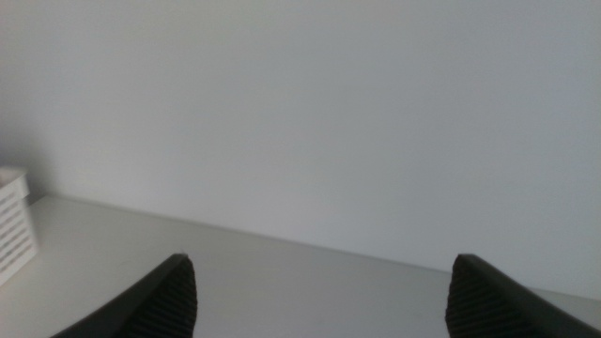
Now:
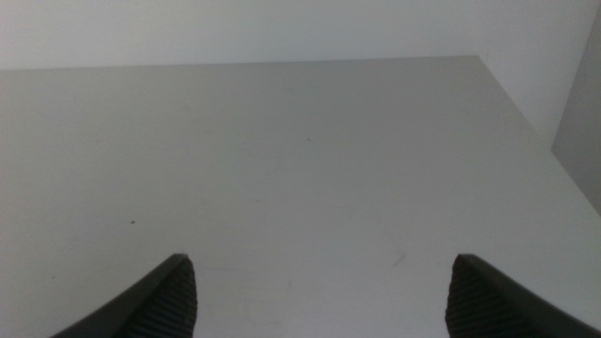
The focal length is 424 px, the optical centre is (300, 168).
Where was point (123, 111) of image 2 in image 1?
[267, 319]
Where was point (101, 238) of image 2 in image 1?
out of view
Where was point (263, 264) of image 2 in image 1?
out of view
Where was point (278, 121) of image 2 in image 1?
out of view
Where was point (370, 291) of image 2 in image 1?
out of view
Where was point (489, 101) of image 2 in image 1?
out of view
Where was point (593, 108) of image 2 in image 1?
out of view
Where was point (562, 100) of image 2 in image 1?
out of view
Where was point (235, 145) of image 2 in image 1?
out of view
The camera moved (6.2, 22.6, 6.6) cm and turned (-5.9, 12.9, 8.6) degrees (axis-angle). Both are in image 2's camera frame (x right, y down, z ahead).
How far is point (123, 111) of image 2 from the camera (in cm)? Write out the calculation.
Match in image 1: (267, 319)
Lens distortion: small
Corrected for the turn = (267, 319) rotated by (5.9, -12.9, -8.6) degrees = (191, 286)
Shift in y = 286 - 111 = 175 px
Pixels from centre = 286 - 168 = 118 px
Depth = (focal length * move down - pixels from centre * move ahead) / shift = (424 * 22.6 - 118 * 6.6) / 175 = (9582.4 - 778.8) / 175 = 8803.6 / 175 = 50.3 cm
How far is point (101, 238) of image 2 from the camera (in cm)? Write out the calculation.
Match in image 1: out of view, so can't triangulate
Depth ~ 33.9 cm
